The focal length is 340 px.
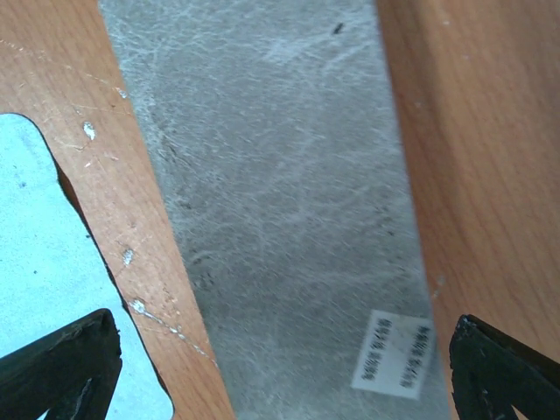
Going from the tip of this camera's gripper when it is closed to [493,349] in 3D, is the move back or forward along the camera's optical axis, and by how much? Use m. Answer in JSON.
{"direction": "back", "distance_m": 0.020}

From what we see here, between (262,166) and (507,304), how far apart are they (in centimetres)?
11.2

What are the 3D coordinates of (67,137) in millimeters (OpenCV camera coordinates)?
(-77, -26, 123)

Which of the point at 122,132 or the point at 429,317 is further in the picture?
the point at 122,132

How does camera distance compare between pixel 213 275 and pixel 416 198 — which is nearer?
pixel 213 275

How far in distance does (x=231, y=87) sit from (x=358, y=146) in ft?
0.113

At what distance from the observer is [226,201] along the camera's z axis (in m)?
0.090

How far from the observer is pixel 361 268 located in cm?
9.2

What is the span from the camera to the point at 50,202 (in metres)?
0.128

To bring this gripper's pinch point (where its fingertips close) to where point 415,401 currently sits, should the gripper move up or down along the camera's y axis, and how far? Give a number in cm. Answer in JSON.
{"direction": "down", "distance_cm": 2.4}

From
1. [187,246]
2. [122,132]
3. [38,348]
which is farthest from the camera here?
[122,132]

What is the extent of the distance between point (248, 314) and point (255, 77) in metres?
0.063

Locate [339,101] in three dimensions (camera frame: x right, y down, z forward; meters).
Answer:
(0.014, -0.026, 0.083)

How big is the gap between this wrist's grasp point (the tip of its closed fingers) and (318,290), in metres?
0.014

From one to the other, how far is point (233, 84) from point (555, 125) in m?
0.110

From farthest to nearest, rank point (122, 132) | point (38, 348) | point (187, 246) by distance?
1. point (122, 132)
2. point (187, 246)
3. point (38, 348)

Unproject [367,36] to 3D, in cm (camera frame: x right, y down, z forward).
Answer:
(2.0, -4.0, 8.0)

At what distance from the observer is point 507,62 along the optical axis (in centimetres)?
11.2

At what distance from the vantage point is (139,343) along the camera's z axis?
140 mm

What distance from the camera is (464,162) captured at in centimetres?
12.0

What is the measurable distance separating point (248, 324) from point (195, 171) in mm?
45

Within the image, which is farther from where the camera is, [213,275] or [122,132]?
[122,132]

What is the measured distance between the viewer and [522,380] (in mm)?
67

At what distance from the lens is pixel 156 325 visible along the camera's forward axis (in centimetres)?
13.8

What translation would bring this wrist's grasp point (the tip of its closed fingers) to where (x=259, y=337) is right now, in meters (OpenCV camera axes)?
(-0.007, 0.004, 0.002)

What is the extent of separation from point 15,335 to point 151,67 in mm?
131

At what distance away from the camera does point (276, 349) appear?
98 mm
